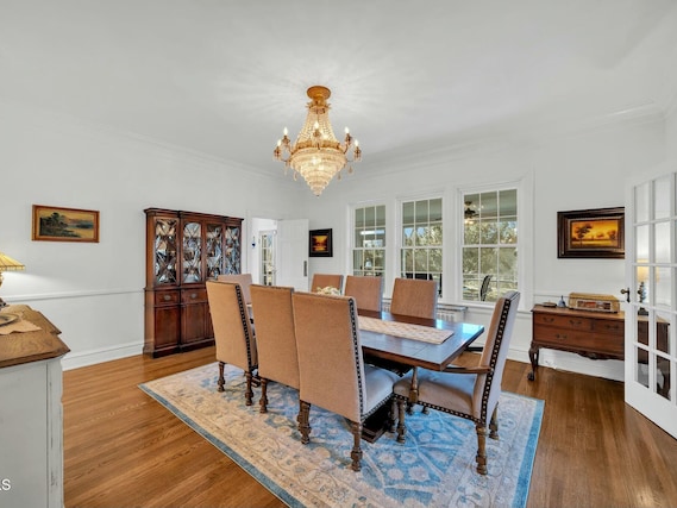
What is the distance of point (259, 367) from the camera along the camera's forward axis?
2.51m

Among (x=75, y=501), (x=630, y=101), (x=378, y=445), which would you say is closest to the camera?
(x=75, y=501)

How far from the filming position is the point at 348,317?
184 centimetres

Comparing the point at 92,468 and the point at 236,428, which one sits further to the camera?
the point at 236,428

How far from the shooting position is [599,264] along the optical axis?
11.7 ft

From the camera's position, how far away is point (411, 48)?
2279 mm

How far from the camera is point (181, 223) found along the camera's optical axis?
4.22m

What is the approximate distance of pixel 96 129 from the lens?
3635 mm

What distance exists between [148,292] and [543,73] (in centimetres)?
485

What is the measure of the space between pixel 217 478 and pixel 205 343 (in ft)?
9.18

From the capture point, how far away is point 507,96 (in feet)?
9.90

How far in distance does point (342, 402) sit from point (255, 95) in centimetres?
271

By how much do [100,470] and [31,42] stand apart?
9.73 ft

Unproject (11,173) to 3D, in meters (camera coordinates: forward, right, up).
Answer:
(3.12, -3.37, 0.83)

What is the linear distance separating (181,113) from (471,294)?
427cm

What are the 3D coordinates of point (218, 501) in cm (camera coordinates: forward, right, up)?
(169, -66, -135)

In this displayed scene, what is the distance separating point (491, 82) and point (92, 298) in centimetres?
482

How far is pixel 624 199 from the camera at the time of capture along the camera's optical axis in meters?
3.49

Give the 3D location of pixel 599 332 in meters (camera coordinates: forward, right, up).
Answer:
(3.19, 2.55, -0.77)

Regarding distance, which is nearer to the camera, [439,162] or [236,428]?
[236,428]

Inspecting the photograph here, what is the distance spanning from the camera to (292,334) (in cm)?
225

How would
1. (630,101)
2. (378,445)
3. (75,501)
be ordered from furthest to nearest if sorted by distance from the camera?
(630,101), (378,445), (75,501)

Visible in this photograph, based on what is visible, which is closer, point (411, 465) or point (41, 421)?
point (41, 421)
